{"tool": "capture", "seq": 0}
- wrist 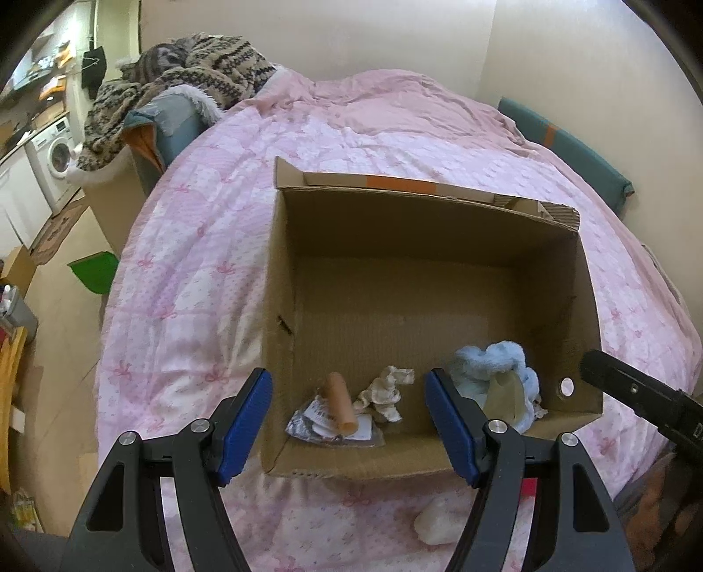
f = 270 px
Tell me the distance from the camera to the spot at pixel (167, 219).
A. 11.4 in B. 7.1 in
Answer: A.
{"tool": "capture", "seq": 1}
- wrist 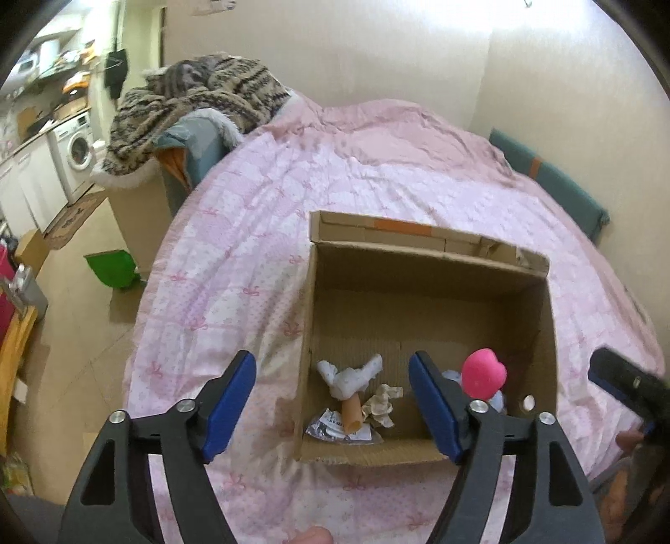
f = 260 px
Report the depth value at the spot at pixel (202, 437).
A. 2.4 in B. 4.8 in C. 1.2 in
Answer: A.
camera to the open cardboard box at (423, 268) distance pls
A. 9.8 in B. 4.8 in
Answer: A.
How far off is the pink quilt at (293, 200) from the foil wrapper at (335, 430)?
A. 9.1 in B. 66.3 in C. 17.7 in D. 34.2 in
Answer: C.
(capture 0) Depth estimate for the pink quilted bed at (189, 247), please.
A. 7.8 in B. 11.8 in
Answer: B.
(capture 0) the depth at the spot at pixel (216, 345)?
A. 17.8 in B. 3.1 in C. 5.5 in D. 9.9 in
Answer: D.
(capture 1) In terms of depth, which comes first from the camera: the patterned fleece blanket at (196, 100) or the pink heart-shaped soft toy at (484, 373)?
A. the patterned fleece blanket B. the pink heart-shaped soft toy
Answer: B.
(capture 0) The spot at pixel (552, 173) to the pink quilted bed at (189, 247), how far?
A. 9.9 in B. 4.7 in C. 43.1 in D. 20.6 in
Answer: C.
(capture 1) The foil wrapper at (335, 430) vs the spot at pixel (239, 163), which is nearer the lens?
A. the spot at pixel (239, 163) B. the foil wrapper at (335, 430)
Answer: B.
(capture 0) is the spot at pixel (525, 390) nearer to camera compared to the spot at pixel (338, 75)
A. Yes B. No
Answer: A.
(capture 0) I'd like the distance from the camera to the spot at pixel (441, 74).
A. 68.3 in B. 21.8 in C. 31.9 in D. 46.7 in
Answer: D.
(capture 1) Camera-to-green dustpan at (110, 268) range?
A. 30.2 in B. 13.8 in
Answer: A.
